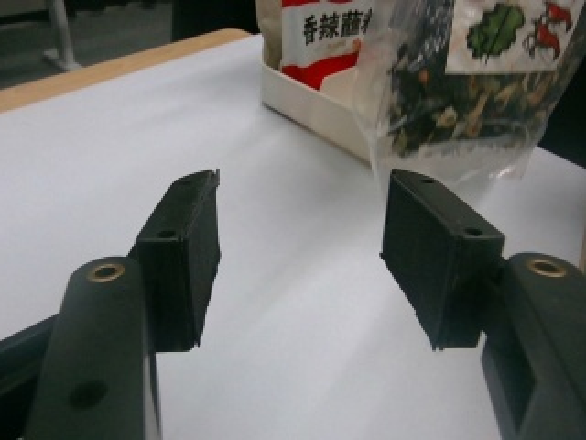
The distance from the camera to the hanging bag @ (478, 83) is 235 mm.
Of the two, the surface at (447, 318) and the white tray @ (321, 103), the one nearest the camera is the surface at (447, 318).
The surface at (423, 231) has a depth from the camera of 92 mm.
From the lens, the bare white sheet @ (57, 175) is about 321 mm away.
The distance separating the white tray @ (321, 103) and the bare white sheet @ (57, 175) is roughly 253 mm.
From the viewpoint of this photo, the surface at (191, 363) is 231 mm away.
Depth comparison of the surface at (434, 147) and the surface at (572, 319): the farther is the surface at (434, 147).
